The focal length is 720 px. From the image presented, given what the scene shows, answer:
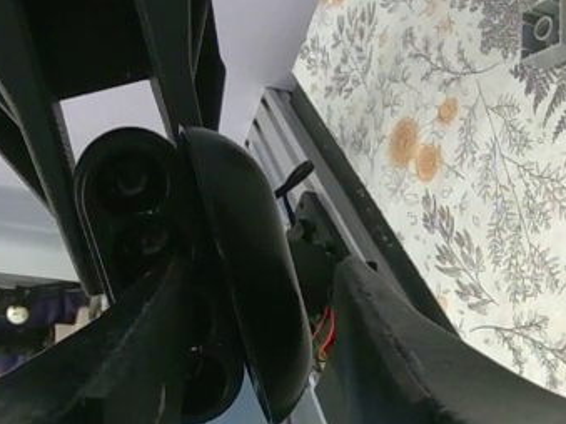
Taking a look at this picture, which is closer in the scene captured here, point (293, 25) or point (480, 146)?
point (480, 146)

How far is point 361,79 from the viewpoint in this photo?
631 millimetres

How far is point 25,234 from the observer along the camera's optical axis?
0.486m

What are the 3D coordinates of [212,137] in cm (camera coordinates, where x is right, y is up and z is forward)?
(-1.4, 1.4, 14.0)

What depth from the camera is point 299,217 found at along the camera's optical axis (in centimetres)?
67.9

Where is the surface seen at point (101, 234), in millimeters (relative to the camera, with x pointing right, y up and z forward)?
(-37, -5, 147)

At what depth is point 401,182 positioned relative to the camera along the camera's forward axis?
0.548 m

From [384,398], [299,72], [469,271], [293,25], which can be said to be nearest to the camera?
[384,398]

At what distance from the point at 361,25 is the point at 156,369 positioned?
57.7 cm

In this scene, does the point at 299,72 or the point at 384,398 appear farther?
the point at 299,72

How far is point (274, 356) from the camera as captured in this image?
14.5 centimetres

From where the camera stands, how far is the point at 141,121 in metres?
0.823

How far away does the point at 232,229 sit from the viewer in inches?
5.43

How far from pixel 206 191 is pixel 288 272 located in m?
0.023

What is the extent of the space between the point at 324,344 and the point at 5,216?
0.272 m

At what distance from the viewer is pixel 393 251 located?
1.783 feet

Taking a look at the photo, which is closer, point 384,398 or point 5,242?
point 384,398

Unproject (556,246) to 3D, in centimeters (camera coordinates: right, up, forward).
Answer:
(14.8, -1.8, 39.5)

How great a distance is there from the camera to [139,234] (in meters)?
0.150

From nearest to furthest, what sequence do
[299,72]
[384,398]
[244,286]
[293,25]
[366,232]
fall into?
[384,398] → [244,286] → [366,232] → [299,72] → [293,25]

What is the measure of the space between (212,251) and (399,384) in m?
0.071

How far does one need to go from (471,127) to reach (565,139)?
87 millimetres

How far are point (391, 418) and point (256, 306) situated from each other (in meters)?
0.057
